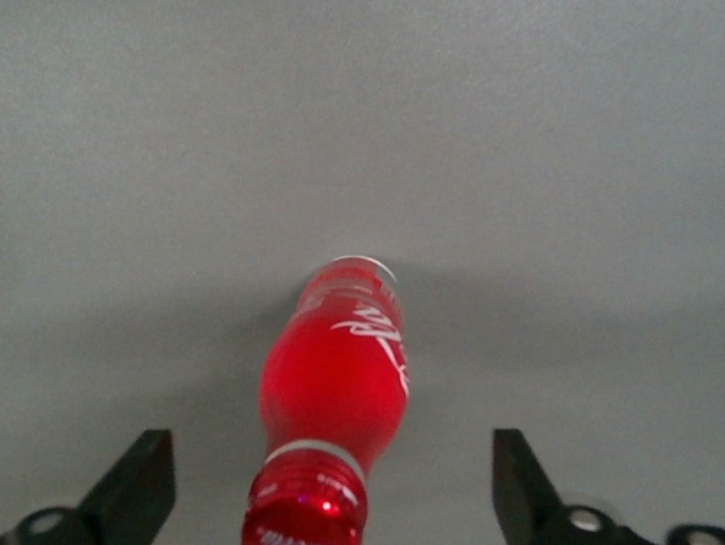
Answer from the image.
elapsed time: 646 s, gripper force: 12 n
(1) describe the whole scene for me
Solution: a shiny red bottle with white script lettering sits between two black gripper fingers at the bottom of the view. the background is a plain grey surface with soft shadows on either side of the bottle. nothing else is around it.
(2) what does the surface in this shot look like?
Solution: plain, smooth grey surface
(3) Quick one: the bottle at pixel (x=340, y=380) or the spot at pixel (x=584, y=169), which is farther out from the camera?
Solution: the spot at pixel (x=584, y=169)
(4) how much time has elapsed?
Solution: 646 s
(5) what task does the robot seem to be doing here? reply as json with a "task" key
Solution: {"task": "reaching to grasp a red bottle"}
